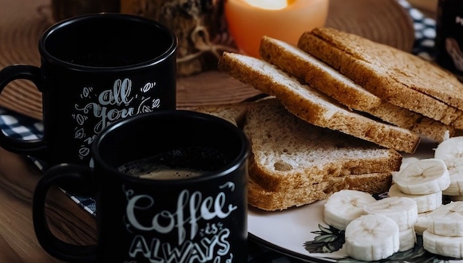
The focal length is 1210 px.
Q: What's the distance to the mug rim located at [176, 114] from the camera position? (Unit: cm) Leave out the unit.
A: 61.4
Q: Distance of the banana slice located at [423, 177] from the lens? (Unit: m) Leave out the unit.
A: 0.674
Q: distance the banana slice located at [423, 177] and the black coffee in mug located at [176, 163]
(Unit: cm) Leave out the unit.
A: 14.4
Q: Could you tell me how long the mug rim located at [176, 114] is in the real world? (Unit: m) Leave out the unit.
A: 0.077
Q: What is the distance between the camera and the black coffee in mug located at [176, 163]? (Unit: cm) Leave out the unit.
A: 62.7
